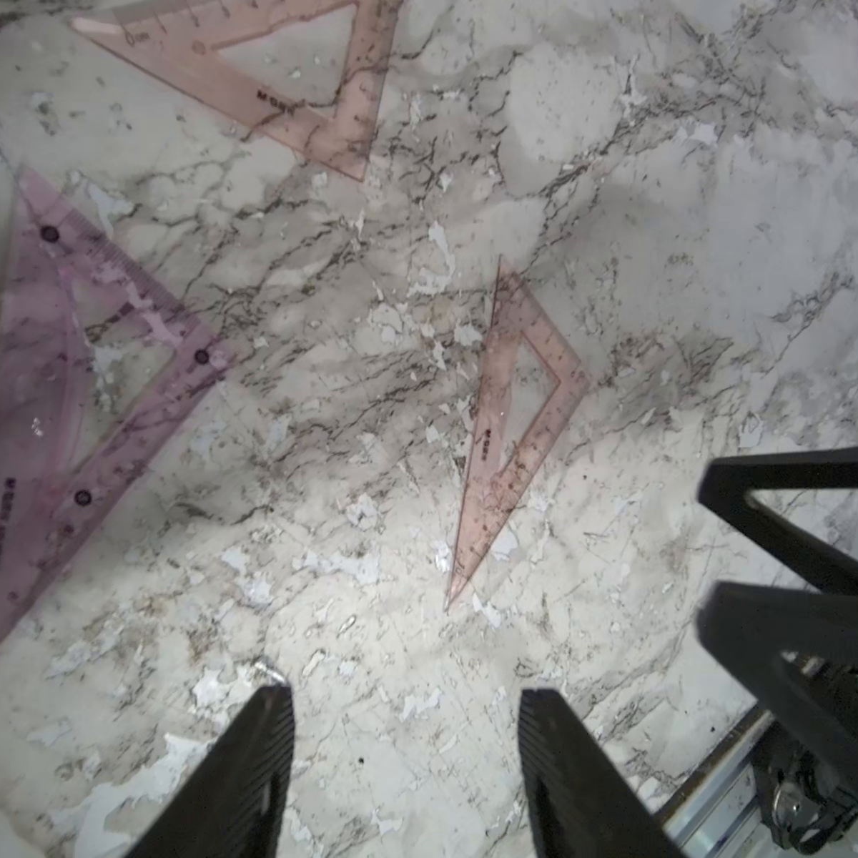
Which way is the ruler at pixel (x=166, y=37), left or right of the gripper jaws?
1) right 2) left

2

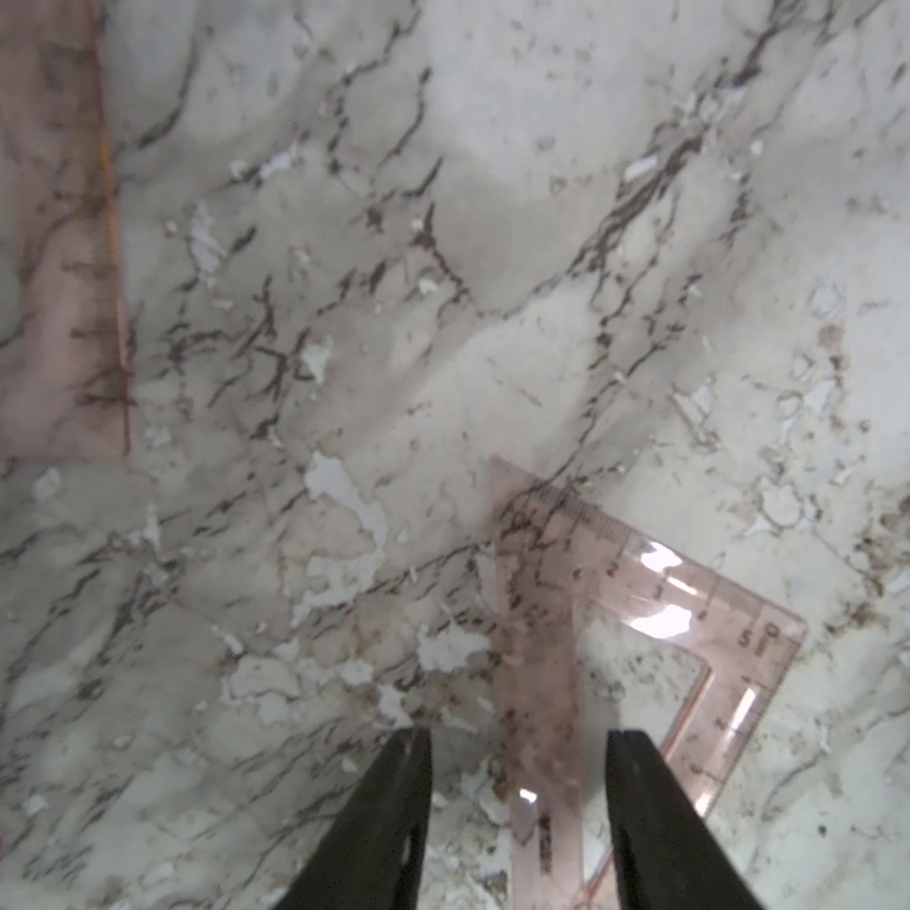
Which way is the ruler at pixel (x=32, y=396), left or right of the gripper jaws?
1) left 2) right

1

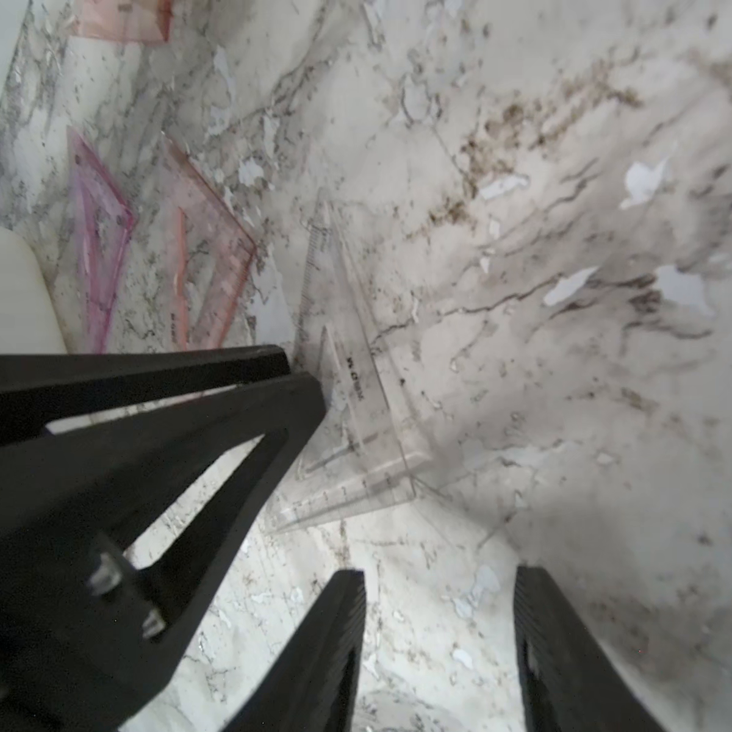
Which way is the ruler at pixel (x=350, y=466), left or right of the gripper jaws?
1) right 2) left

2

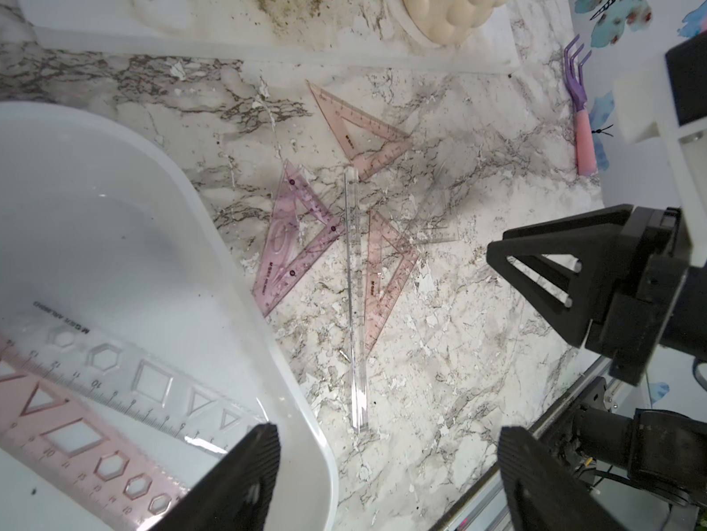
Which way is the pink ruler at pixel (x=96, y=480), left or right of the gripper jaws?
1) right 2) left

2

